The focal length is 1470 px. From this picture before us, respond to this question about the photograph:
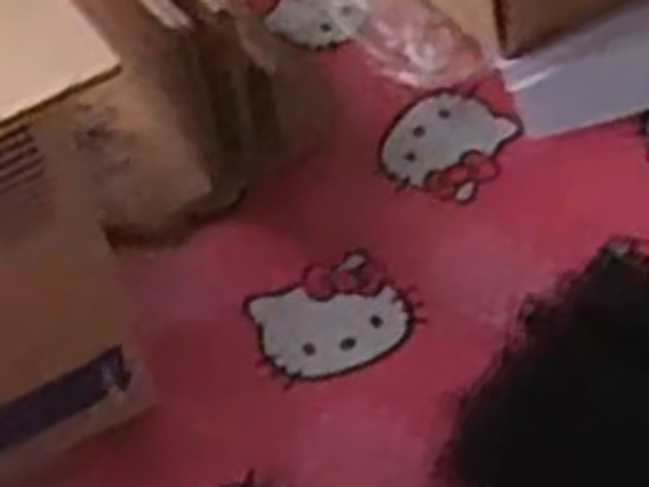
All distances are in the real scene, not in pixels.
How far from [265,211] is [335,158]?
54 mm

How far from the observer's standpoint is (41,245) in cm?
61.9

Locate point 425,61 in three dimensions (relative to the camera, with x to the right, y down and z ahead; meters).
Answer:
(0.060, -0.108, 0.868)

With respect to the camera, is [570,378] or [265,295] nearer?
[570,378]

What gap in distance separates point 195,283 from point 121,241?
0.055m

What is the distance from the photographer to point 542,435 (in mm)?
675

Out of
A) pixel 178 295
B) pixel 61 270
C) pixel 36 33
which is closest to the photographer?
pixel 36 33

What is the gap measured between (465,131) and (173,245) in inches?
7.17

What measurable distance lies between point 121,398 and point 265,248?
0.440 ft

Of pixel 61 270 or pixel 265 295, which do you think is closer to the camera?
pixel 61 270

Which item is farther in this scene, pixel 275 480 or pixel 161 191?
pixel 161 191

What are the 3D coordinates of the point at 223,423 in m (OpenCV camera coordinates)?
(-0.050, 0.088, 0.726)

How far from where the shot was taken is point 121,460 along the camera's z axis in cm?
71.6

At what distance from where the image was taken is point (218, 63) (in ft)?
2.487

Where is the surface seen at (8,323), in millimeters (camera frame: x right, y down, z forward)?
(-136, 34, 635)

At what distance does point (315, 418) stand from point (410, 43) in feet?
0.869

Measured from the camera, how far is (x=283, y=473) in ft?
2.316

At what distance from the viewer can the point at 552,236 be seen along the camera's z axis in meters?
0.788

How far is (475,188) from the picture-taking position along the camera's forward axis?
81.6 centimetres

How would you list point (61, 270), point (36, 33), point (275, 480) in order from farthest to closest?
point (275, 480)
point (61, 270)
point (36, 33)

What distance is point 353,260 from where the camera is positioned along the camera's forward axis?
0.791 metres

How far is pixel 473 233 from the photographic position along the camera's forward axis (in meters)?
0.795

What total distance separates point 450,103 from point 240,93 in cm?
15.2
